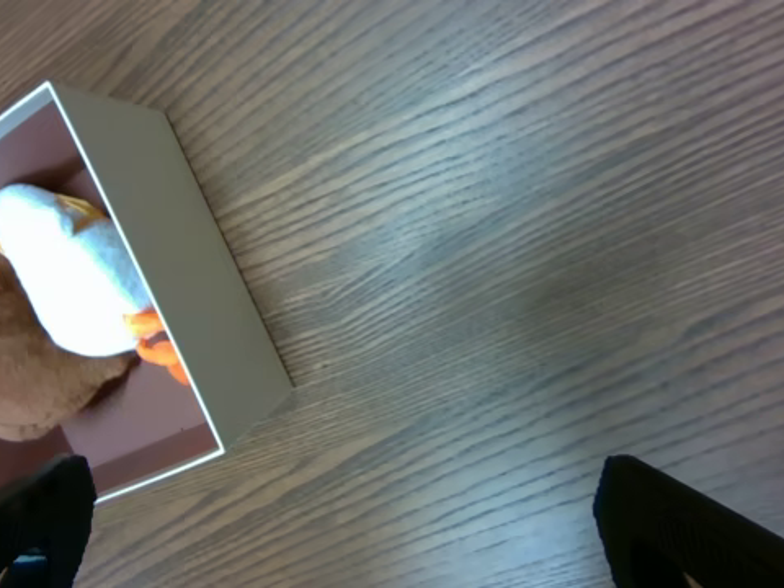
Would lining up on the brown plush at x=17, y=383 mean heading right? nope
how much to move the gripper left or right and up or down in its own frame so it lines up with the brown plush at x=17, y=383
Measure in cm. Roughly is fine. left by 18 cm, then down by 10 cm
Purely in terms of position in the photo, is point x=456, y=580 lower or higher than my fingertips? lower
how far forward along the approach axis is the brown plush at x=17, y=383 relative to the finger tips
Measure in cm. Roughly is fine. 18 cm
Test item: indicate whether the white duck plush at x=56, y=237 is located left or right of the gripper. left
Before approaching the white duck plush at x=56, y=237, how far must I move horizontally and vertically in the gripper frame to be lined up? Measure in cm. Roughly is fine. left by 15 cm, then down by 2 cm
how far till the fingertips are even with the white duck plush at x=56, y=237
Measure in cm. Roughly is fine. 20 cm
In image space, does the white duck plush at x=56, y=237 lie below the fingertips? nope
